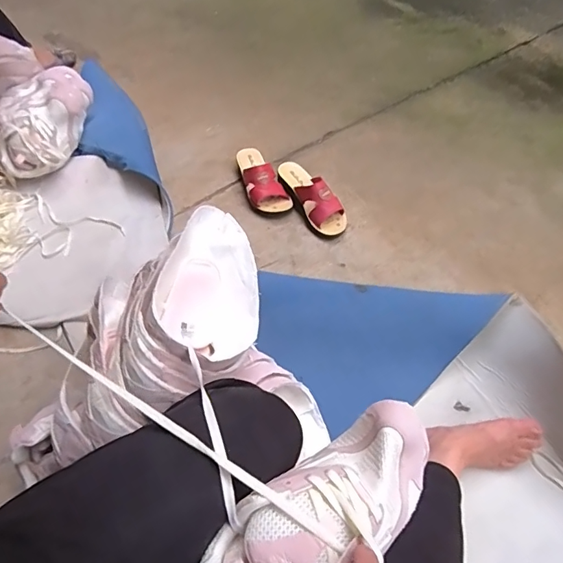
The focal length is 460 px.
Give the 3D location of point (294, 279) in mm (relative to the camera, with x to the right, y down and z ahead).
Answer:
(24, -4, 897)

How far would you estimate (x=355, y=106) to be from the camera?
1.379 metres

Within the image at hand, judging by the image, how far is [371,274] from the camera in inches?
38.11

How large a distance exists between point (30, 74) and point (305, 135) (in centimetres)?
69.5

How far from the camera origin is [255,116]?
128.1cm

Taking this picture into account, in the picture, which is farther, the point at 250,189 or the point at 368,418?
the point at 250,189

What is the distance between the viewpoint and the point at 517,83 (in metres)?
1.341

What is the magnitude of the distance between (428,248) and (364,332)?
249 millimetres

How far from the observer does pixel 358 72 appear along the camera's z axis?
1.433 m

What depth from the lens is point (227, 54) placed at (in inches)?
56.72

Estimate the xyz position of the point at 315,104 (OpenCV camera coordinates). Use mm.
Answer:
(100, -520, 1362)

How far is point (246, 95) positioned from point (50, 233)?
2.185ft

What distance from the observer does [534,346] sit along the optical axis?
2.612 feet

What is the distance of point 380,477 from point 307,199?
71.9cm

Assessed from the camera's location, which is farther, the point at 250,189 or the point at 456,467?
the point at 250,189

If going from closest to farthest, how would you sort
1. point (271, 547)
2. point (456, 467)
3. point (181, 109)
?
point (271, 547), point (456, 467), point (181, 109)

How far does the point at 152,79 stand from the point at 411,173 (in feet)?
2.703

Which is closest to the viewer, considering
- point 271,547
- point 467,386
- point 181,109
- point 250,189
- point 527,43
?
point 271,547

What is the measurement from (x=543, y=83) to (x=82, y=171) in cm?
127.8

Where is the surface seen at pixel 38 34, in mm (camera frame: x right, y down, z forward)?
(-805, -820, 1539)

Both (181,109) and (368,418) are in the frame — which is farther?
(181,109)

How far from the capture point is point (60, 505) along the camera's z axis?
35.8cm

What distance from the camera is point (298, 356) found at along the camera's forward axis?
2.801 feet
